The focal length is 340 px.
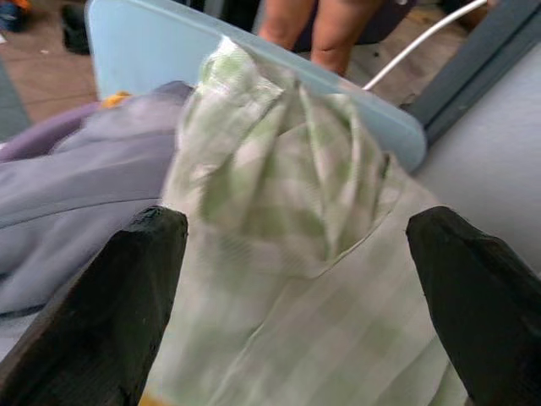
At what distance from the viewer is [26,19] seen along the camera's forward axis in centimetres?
102.2

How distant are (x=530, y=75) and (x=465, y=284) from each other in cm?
59.5

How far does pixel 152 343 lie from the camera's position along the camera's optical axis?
0.080 meters

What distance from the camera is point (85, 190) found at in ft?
0.593

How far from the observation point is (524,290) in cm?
6.3

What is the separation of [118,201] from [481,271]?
0.166 meters

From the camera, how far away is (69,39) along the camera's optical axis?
3.298 feet

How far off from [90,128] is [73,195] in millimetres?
79

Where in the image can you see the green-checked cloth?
(295, 220)

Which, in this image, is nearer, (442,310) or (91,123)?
(442,310)

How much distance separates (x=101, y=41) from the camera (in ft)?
1.004

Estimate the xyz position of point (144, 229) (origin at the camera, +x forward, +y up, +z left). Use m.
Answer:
(0.079, -0.007, 0.029)

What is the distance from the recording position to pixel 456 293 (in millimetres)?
78

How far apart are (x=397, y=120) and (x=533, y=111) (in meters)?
0.381

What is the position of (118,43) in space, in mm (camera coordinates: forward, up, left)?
(302, 138, 134)

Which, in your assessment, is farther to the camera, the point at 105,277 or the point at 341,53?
the point at 341,53

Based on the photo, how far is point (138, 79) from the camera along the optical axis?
1.041 ft

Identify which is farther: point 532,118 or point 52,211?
point 532,118
